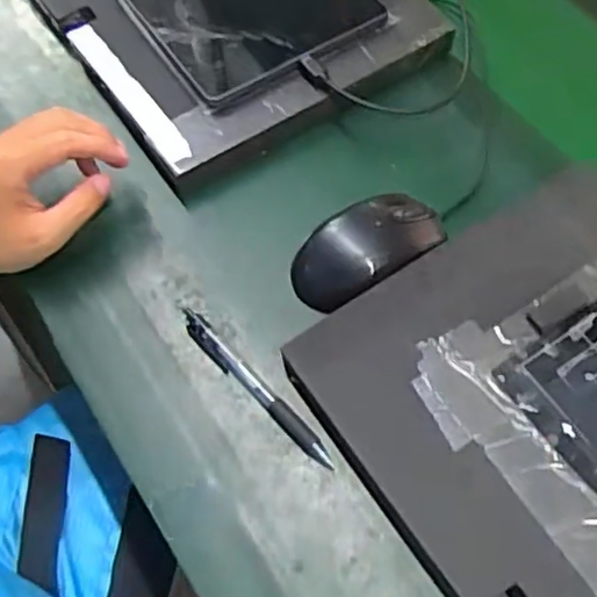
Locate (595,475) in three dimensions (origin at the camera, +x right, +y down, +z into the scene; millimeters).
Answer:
(167, 99, 411)

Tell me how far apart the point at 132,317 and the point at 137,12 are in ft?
0.834

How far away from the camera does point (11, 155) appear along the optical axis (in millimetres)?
449

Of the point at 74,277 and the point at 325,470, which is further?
the point at 74,277

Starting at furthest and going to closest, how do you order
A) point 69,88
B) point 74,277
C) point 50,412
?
point 50,412 → point 69,88 → point 74,277

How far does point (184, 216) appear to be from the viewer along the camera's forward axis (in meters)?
0.537

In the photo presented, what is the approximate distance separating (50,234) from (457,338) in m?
0.268

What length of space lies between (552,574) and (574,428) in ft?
0.272

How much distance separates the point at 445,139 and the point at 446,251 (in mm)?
122

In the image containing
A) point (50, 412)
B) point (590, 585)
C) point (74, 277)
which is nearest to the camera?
point (590, 585)

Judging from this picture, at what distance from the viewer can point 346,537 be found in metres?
0.419

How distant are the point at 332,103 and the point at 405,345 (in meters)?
0.206

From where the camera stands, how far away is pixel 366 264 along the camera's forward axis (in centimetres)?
47.9

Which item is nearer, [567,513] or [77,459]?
[567,513]

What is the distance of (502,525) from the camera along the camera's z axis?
40.6 cm

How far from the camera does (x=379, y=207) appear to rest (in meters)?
0.500

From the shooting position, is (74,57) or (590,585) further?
(74,57)

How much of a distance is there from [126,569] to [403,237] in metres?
0.412

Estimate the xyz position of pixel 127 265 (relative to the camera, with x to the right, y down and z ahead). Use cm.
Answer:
(-12.2, -2.4, 51.5)

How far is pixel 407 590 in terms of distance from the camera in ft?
1.336

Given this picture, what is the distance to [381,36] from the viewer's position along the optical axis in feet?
1.877

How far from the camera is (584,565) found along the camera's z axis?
1.271 ft

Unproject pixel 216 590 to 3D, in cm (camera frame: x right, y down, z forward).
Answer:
(-4.6, 16.3, 40.9)
